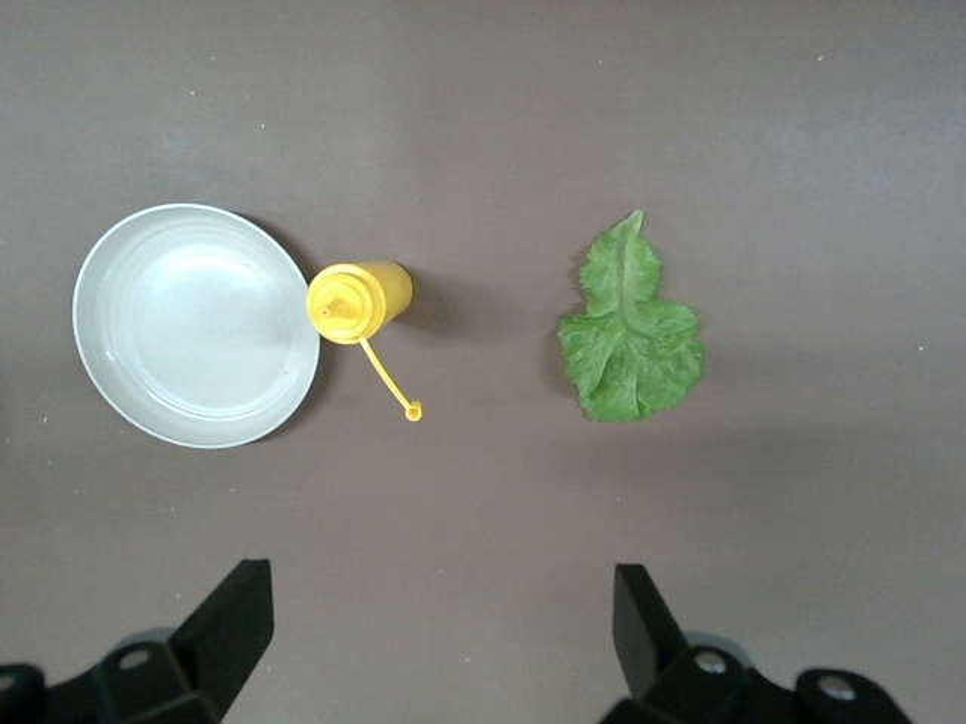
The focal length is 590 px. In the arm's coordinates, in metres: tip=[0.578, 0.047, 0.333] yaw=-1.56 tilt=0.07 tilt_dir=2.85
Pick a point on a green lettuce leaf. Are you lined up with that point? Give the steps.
Green lettuce leaf: pixel (631, 325)
Going straight down, the gripper lands at: (477, 365)
Offset right in the picture: about 0.123 m
Offset up in the picture: about 0.034 m
Picture right, in the arm's axes = (cos(yaw), sin(yaw)) = (cos(-1.56), sin(-1.56)) = (0.011, -1.000)
Picture up, in the arm's axes = (-sin(yaw), cos(yaw)) = (1.000, 0.011)
Move = offset right * picture right + offset up * picture up = 0.123 * (0.011, -1.000) + 0.034 * (1.000, 0.011) = (0.035, -0.123) m
Goal = tip + move = (0.578, 0.047) + (0.035, -0.123) = (0.613, -0.076) m
Distance to move = sqrt(0.035^2 + (-0.123)^2) = 0.128 m
Lined up (within 0.02 m)? 0.128 >= 0.02, so no
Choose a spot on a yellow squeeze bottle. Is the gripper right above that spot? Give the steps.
Yellow squeeze bottle: pixel (358, 299)
Going straight down, the gripper lands at: (477, 365)
Offset right in the picture: about -0.062 m
Offset up in the picture: about 0.066 m
Picture right, in the arm's axes = (cos(yaw), sin(yaw)) = (cos(-1.56), sin(-1.56)) = (0.011, -1.000)
Picture up, in the arm's axes = (-sin(yaw), cos(yaw)) = (1.000, 0.011)
Move = offset right * picture right + offset up * picture up = -0.062 * (0.011, -1.000) + 0.066 * (1.000, 0.011) = (0.065, 0.063) m
Goal = tip + move = (0.578, 0.047) + (0.065, 0.063) = (0.643, 0.110) m
Distance to move = sqrt(0.065^2 + 0.063^2) = 0.091 m
Lined up (within 0.02 m)? 0.091 >= 0.02, so no
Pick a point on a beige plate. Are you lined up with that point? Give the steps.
Beige plate: pixel (196, 325)
Going straight down, the gripper lands at: (477, 365)
Offset right in the picture: about -0.232 m
Offset up in the picture: about 0.038 m
Picture right, in the arm's axes = (cos(yaw), sin(yaw)) = (cos(-1.56), sin(-1.56)) = (0.011, -1.000)
Picture up, in the arm's axes = (-sin(yaw), cos(yaw)) = (1.000, 0.011)
Move = offset right * picture right + offset up * picture up = -0.232 * (0.011, -1.000) + 0.038 * (1.000, 0.011) = (0.035, 0.232) m
Goal = tip + move = (0.578, 0.047) + (0.035, 0.232) = (0.613, 0.279) m
Distance to move = sqrt(0.035^2 + 0.232^2) = 0.235 m
Lined up (within 0.02 m)? 0.235 >= 0.02, so no
